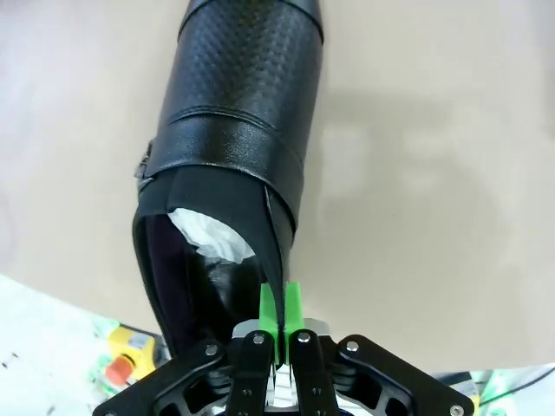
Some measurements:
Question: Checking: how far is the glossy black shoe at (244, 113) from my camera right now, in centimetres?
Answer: Somewhere near 12.4 centimetres.

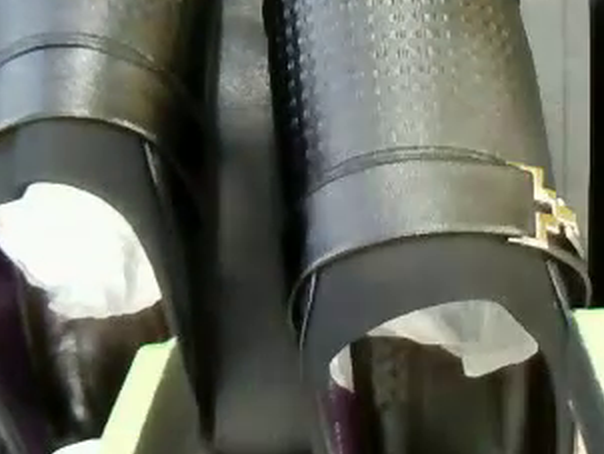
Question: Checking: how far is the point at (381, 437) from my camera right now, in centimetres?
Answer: Somewhere near 21.6 centimetres.

